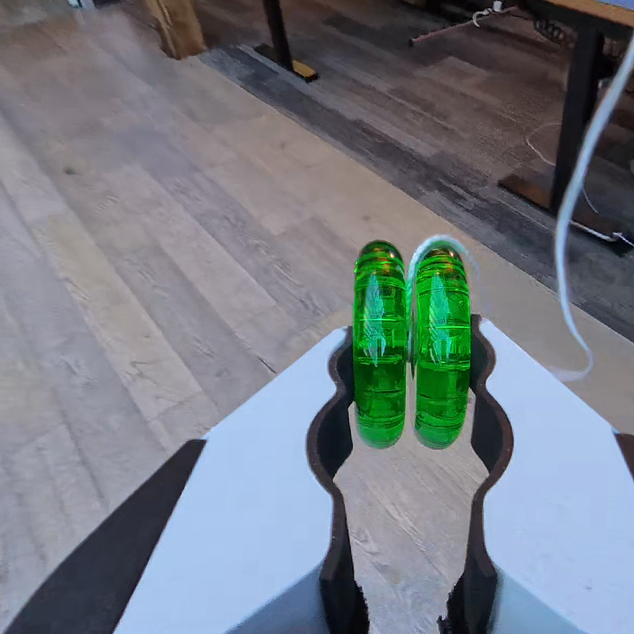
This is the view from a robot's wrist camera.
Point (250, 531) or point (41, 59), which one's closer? point (250, 531)
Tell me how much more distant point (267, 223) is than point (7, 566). about 2.5 feet
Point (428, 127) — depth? about 7.9 feet
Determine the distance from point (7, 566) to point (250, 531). about 4.9 feet
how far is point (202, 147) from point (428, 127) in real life about 3.2 feet
